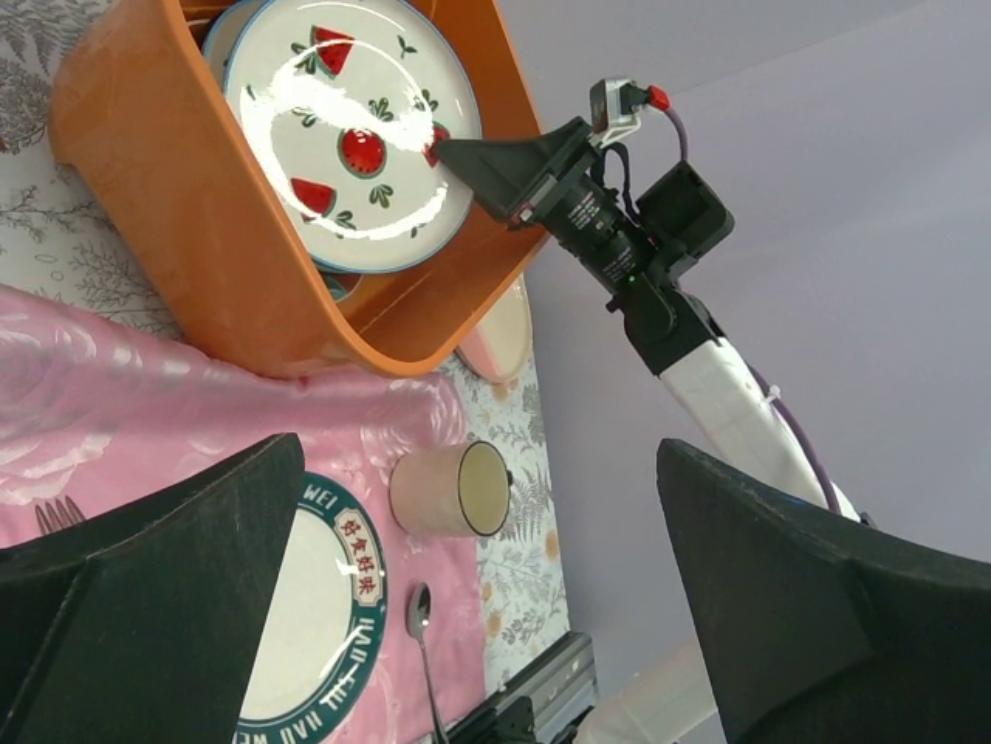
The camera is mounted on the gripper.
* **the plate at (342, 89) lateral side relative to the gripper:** left
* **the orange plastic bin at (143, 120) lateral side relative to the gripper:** left
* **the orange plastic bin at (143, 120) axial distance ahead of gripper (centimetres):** 21.6
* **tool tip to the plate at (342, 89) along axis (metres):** 0.368
